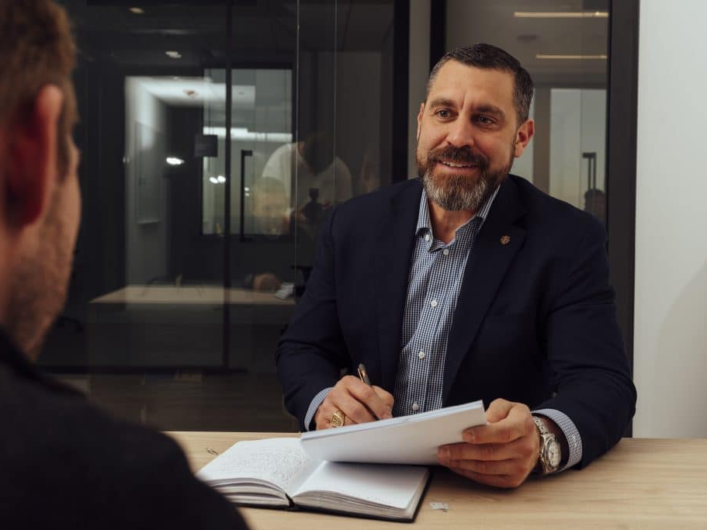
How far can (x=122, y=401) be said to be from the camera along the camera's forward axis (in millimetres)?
3473

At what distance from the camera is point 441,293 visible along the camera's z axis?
181 cm

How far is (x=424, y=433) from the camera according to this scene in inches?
45.1

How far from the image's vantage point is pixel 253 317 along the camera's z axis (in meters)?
3.44

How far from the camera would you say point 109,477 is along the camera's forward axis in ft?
1.34

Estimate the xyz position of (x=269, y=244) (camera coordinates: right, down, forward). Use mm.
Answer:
(-347, -87, 3404)

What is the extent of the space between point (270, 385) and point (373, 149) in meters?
1.08

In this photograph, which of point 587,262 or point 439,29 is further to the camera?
point 439,29

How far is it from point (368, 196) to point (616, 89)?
1018mm

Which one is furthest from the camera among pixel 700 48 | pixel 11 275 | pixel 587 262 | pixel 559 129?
pixel 559 129

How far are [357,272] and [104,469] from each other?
1.48 metres

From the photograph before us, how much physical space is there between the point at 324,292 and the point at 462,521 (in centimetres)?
84

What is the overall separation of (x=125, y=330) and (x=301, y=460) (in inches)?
89.9

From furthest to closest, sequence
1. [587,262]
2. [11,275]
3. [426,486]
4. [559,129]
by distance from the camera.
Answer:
[559,129] → [587,262] → [426,486] → [11,275]

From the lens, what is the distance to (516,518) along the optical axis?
1166mm

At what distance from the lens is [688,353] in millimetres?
2318

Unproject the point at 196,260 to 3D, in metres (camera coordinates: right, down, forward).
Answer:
(-0.66, -0.02, 3.44)

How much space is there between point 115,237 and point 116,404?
704mm

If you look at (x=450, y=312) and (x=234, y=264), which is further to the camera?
(x=234, y=264)

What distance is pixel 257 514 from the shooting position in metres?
1.17

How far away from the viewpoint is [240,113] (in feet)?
10.9

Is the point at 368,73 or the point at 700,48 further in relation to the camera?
the point at 368,73

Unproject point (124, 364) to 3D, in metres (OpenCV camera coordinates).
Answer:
(-0.96, 0.42, 3.45)
